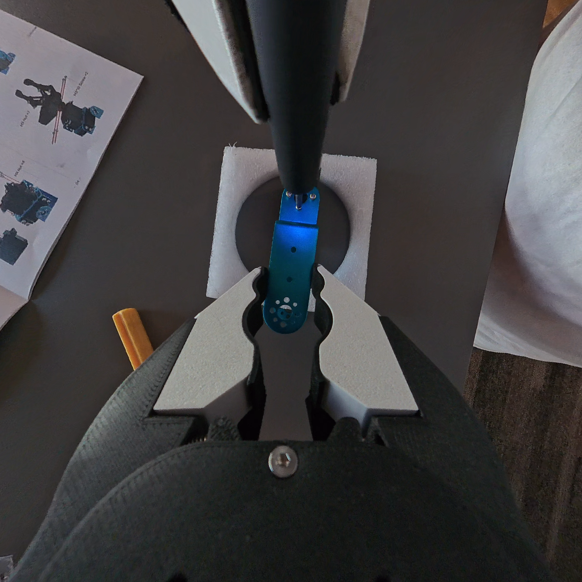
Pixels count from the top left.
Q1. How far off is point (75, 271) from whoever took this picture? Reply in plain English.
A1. The camera is 20.1 cm from point (75, 271).

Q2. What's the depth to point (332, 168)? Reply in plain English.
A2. 19.1 cm, roughly.

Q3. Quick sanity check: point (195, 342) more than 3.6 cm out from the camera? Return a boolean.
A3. true

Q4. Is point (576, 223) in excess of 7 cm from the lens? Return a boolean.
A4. true

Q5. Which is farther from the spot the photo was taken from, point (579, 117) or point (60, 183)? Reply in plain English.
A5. Point (60, 183) is further away.

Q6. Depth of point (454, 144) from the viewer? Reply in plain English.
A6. About 19.2 cm from the camera.

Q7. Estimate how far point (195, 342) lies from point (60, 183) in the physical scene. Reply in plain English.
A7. approx 22.7 cm

